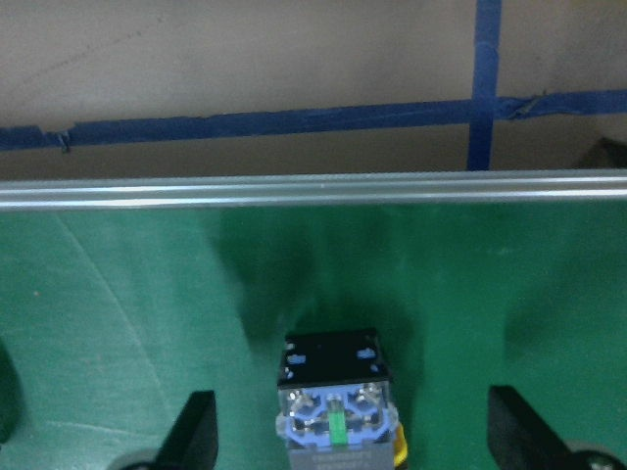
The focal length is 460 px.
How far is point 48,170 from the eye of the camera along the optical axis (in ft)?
0.662

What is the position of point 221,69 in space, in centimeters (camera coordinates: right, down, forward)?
(-3.8, -6.8, 18.5)

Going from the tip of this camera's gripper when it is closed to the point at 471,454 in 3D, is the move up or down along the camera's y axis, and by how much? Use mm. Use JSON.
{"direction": "down", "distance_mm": 28}

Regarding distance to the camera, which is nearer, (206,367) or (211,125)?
(206,367)

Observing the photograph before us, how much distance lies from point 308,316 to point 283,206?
40 millimetres

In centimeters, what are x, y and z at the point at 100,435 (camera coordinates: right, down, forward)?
(-8.1, 7.6, 17.2)

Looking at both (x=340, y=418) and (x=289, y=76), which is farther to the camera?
(x=289, y=76)

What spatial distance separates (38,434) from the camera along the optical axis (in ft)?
0.563

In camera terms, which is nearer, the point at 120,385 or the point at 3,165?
the point at 120,385

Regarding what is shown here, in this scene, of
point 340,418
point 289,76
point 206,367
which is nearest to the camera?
point 340,418

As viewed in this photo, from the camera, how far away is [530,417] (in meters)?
0.123

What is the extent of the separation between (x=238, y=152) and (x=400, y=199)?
0.091 meters

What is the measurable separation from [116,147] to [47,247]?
0.072 metres

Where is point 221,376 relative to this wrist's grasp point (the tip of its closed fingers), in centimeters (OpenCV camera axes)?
(-4.5, -0.8, 0.1)

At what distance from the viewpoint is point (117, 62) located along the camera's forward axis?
0.184 meters

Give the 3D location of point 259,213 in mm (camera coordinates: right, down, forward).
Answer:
(-17, -6, 136)

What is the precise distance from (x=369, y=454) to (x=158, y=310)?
0.266ft

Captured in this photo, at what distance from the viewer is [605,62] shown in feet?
0.608

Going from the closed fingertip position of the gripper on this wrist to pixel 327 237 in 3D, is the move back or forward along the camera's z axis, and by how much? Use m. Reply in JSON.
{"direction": "back", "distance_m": 0.021}

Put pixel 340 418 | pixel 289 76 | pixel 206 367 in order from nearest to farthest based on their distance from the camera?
pixel 340 418
pixel 206 367
pixel 289 76

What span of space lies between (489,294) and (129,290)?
11.6cm

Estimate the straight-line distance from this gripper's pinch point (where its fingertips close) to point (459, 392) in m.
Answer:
0.041

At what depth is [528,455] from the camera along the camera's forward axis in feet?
0.385

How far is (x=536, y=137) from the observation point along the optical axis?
0.198 meters

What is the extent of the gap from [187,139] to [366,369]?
0.404ft

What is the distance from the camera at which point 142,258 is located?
0.142 meters

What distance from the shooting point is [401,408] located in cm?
16.7
